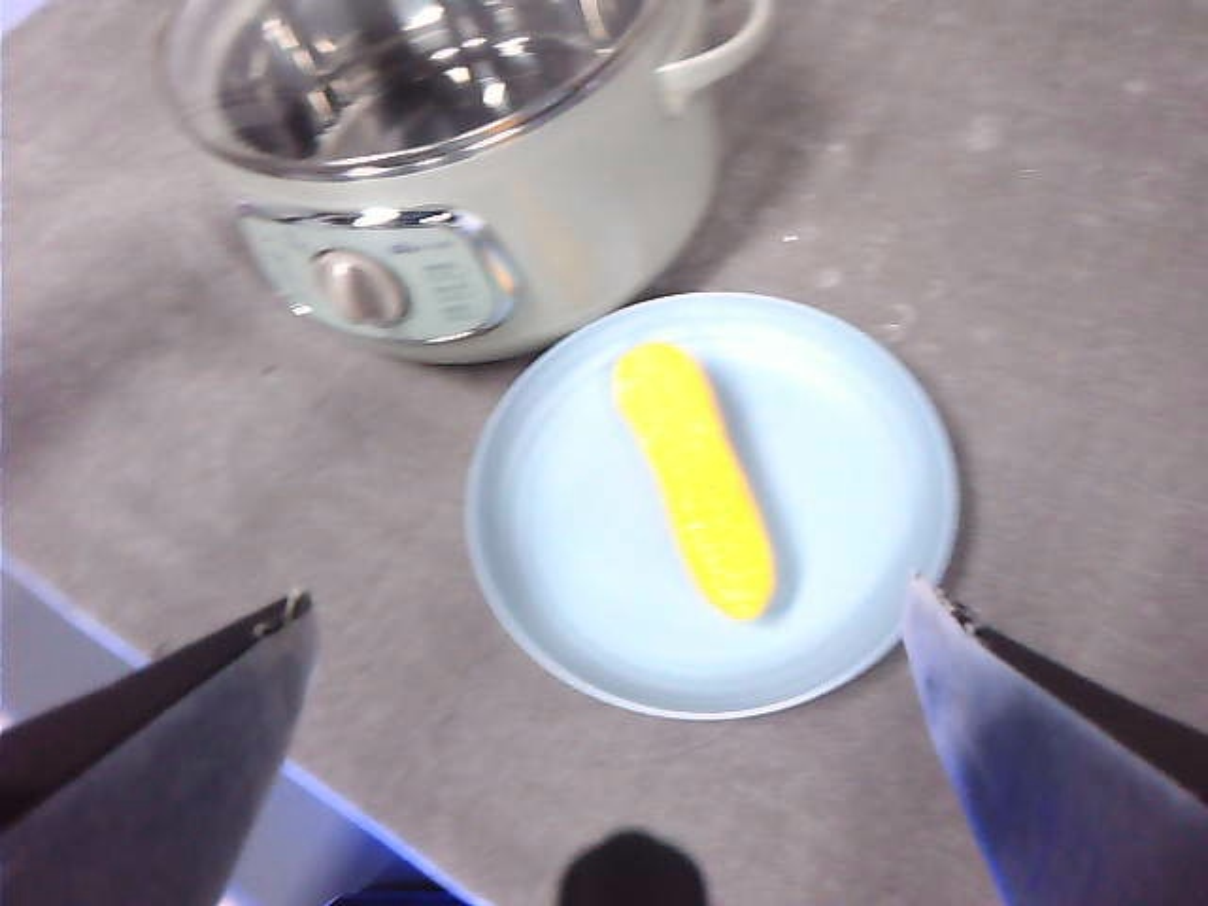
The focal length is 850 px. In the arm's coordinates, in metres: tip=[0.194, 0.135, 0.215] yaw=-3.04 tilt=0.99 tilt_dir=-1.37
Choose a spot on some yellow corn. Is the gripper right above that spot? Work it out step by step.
Yellow corn: pixel (665, 397)
Where the gripper would land: (697, 856)
Error right in the picture ≈ -0.002 m
Error up in the picture ≈ 0.169 m
Picture right, in the arm's axes = (cos(yaw), sin(yaw)) = (cos(-3.04), sin(-3.04)) = (-0.995, -0.101)
Picture up, in the arm's axes = (-sin(yaw), cos(yaw)) = (0.101, -0.995)
Move = error right * picture right + error up * picture up = -0.002 * (-0.995, -0.101) + 0.169 * (0.101, -0.995) = (0.019, -0.168) m
Target = tip + move = (0.194, 0.135) + (0.019, -0.168) = (0.213, -0.033) m
Length of the move = sqrt(0.019^2 + (-0.168)^2) = 0.169 m
Lined up (within 0.02 m)? 0.169 >= 0.02, so no
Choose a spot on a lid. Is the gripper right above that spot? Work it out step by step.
Lid: pixel (321, 89)
Where the gripper would land: (697, 856)
Error right in the picture ≈ -0.176 m
Error up in the picture ≈ 0.363 m
Picture right, in the arm's axes = (cos(yaw), sin(yaw)) = (cos(-3.04), sin(-3.04)) = (-0.995, -0.101)
Picture up, in the arm's axes = (-sin(yaw), cos(yaw)) = (0.101, -0.995)
Move = error right * picture right + error up * picture up = -0.176 * (-0.995, -0.101) + 0.363 * (0.101, -0.995) = (0.212, -0.343) m
Target = tip + move = (0.194, 0.135) + (0.212, -0.343) = (0.406, -0.208) m
Length of the move = sqrt(0.212^2 + (-0.343)^2) = 0.403 m
Lined up (within 0.02 m)? 0.403 >= 0.02, so no
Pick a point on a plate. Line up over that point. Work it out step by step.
Plate: pixel (840, 438)
Where the gripper would land: (697, 856)
Error right in the picture ≈ 0.073 m
Error up in the picture ≈ 0.163 m
Picture right, in the arm's axes = (cos(yaw), sin(yaw)) = (cos(-3.04), sin(-3.04)) = (-0.995, -0.101)
Picture up, in the arm's axes = (-sin(yaw), cos(yaw)) = (0.101, -0.995)
Move = error right * picture right + error up * picture up = 0.073 * (-0.995, -0.101) + 0.163 * (0.101, -0.995) = (-0.056, -0.170) m
Target = tip + move = (0.194, 0.135) + (-0.056, -0.170) = (0.138, -0.035) m
Length of the move = sqrt((-0.056)^2 + (-0.170)^2) = 0.179 m
Lined up to begin with (within 0.02 m)? 0.179 >= 0.02, so no
